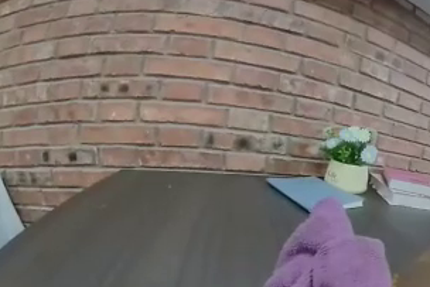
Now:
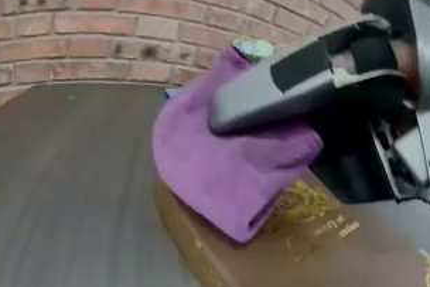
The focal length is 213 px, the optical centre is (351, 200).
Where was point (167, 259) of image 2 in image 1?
out of view
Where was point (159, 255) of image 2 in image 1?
out of view
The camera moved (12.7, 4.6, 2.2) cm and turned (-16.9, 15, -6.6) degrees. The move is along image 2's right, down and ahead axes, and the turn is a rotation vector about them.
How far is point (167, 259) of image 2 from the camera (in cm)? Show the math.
Match in image 1: out of view, so can't triangulate
Depth by eye ≈ 12.8 cm
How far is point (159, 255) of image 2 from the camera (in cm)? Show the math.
Match in image 1: out of view, so can't triangulate
Depth by eye ≈ 12.7 cm
